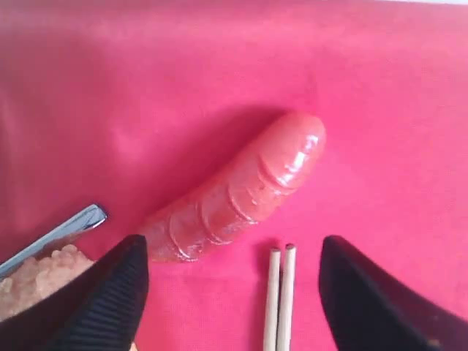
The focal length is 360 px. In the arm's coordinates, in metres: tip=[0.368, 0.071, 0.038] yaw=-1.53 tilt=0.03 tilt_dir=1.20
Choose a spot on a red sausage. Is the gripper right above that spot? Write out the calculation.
Red sausage: pixel (241, 195)
Going straight down, the gripper lands at: (237, 225)
Gap right in the picture ~ 0.002 m
Gap up in the picture ~ 0.013 m
Picture right, in the arm's axes = (cos(yaw), sin(yaw)) = (cos(-1.53), sin(-1.53)) = (0.041, -0.999)
Picture up, in the arm's axes = (-sin(yaw), cos(yaw)) = (0.999, 0.041)
Move = gap right * picture right + gap up * picture up = 0.002 * (0.041, -0.999) + 0.013 * (0.999, 0.041) = (0.013, -0.001) m
Goal = tip + move = (0.368, 0.071) + (0.013, -0.001) = (0.381, 0.070) m
Length of the move = sqrt(0.013**2 + (-0.001)**2) = 0.013 m
Lined up (within 0.02 m)? 0.013 < 0.02, so yes
